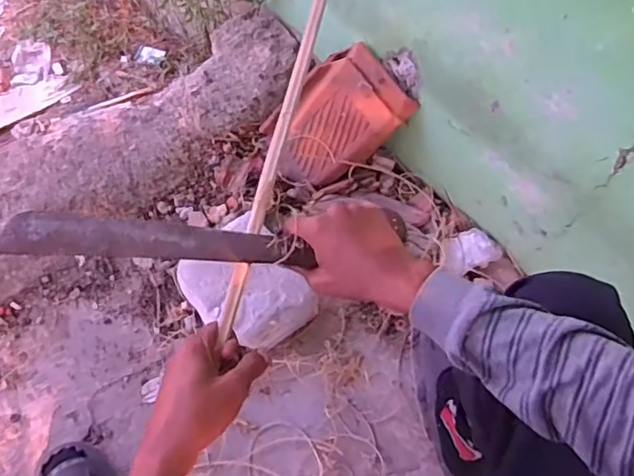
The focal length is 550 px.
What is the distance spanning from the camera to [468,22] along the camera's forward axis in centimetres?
86.8

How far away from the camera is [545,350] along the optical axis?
463 mm

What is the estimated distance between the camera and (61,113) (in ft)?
6.095

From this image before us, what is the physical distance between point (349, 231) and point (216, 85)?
864 millimetres

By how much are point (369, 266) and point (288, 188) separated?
0.696 metres

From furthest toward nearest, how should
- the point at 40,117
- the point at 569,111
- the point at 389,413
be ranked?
the point at 40,117
the point at 389,413
the point at 569,111

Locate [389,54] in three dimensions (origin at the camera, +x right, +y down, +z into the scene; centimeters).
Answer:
(14.1, -36.5, 107.0)

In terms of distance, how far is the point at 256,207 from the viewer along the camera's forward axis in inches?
22.72

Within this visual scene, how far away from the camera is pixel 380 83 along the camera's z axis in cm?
108.3

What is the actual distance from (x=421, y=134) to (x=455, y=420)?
21.69 inches

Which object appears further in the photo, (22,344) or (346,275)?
(22,344)

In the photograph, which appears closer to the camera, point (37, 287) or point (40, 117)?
point (37, 287)

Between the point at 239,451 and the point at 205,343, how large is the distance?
56.6 centimetres

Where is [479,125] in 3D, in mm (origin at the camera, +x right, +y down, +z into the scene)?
(282, -201, 979)

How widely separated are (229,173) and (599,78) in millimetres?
752

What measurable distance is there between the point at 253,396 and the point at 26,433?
405mm

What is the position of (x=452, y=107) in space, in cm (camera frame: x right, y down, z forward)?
(24.3, -24.0, 100.7)

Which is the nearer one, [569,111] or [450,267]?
[569,111]

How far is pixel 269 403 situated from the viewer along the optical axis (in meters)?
1.044

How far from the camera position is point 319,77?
3.769ft

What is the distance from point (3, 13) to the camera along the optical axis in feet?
7.419

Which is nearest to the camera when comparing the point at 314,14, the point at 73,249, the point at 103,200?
the point at 73,249

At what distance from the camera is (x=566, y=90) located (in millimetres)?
810
